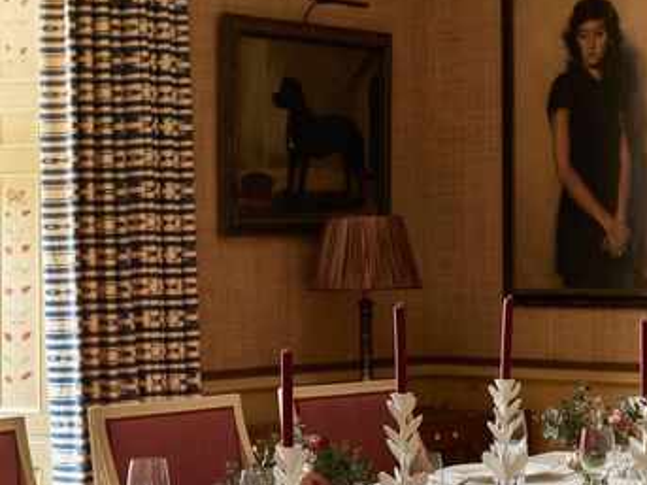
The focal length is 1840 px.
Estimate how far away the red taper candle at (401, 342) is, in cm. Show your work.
Endpoints: (399, 302), (401, 394)
Physical span ≈ 17.9 cm
Span in pixels = sqrt((401 - 399)^2 + (394 - 302)^2) = 92 px
Depth = focal length * physical span / span in pixels = 1840 * 17.9 / 92 = 358.0 cm
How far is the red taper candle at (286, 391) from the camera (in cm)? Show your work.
Endpoints: (286, 347), (287, 447)
Physical span ≈ 17.4 cm
Span in pixels = sqrt((287 - 286)^2 + (447 - 347)^2) = 100 px
Depth = focal length * physical span / span in pixels = 1840 * 17.4 / 100 = 320.2 cm
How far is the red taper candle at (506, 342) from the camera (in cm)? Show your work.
Endpoints: (507, 295), (505, 380)
Physical span ≈ 18.7 cm
Span in pixels = sqrt((507 - 505)^2 + (380 - 295)^2) = 85 px
Depth = focal length * physical span / span in pixels = 1840 * 18.7 / 85 = 404.8 cm
